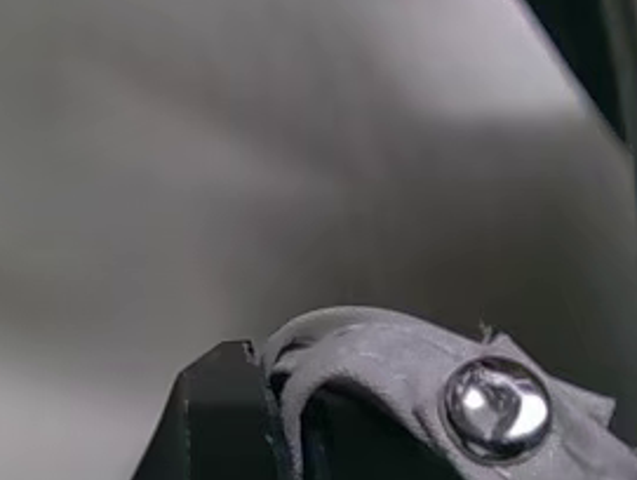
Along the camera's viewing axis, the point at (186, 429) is 74 millimeters out.
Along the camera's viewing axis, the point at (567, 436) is 78 millimeters out.
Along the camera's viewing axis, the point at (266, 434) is 73 millimeters out.
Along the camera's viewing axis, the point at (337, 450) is 71 millimeters out.
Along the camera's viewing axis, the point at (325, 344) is 86 millimeters out.
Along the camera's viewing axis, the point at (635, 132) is 80 millimeters out.
